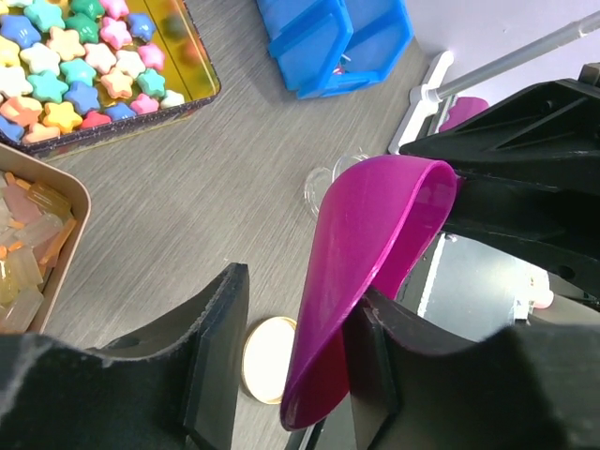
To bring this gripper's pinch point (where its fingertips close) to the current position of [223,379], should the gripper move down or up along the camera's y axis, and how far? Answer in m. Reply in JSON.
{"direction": "down", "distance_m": 0.020}

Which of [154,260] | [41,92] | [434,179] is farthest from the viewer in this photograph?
[154,260]

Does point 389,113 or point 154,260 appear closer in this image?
point 154,260

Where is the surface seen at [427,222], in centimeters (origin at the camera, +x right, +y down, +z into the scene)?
(5.4, -0.2, 15.6)

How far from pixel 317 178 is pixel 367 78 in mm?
149

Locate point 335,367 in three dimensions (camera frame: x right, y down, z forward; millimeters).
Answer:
(12, 49, 127)

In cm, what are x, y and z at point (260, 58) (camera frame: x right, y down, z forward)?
(-4.7, -19.6, 42.7)

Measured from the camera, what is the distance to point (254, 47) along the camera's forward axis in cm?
42.3

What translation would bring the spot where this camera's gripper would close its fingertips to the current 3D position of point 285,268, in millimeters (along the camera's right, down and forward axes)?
(-14, 28, 261)

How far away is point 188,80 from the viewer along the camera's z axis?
336 millimetres

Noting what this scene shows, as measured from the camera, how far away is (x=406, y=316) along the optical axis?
3.53 inches

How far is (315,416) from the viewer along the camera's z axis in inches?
4.93

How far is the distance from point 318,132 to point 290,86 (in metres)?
0.071

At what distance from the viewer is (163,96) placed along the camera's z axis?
32.1cm

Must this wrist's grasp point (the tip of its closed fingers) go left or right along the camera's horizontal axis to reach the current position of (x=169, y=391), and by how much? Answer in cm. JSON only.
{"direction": "left", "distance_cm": 1.6}

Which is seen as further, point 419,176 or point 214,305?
point 419,176

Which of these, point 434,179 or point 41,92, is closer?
point 434,179

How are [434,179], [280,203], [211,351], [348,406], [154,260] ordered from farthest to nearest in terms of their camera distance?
[348,406]
[280,203]
[154,260]
[434,179]
[211,351]

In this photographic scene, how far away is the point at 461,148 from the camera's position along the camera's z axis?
164 mm

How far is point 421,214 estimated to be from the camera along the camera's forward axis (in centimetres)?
15.6

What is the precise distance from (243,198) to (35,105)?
190 mm

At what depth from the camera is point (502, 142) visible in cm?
15.9

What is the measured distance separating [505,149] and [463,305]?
0.631 meters

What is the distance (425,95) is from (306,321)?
652mm

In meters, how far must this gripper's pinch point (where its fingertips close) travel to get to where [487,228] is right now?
0.093

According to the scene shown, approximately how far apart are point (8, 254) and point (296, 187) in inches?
11.14

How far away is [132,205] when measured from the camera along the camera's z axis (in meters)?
0.304
